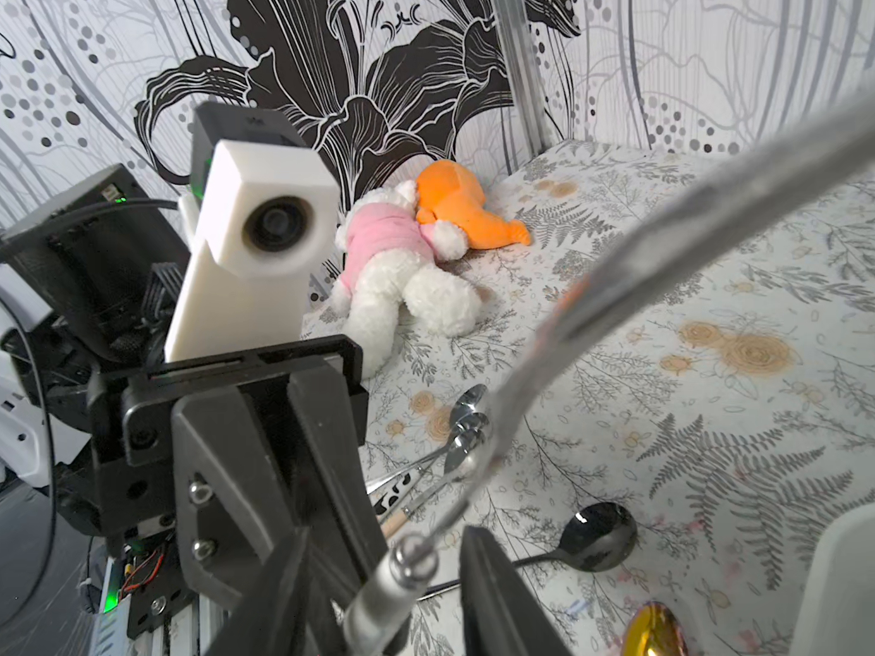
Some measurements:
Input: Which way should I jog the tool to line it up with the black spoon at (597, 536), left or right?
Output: right
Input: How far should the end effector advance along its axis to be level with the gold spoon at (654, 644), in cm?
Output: approximately 7.0 centimeters
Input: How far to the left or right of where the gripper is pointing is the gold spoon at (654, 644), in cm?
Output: right 14.6 centimeters
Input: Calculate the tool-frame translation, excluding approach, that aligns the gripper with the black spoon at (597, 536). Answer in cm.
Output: right 13.9 centimeters, down 16.4 centimeters
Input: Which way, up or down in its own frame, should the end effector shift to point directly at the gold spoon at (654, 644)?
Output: down
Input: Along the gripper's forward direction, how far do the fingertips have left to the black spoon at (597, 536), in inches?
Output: approximately 5.0 inches
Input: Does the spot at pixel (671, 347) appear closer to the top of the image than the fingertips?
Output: yes
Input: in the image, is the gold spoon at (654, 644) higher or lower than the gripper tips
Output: lower
